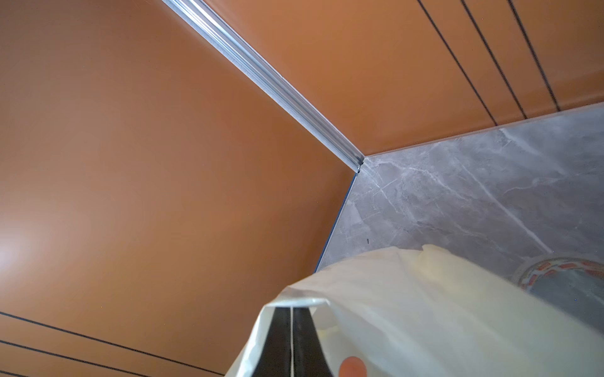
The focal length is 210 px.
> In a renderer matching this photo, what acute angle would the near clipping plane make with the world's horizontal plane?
67 degrees.
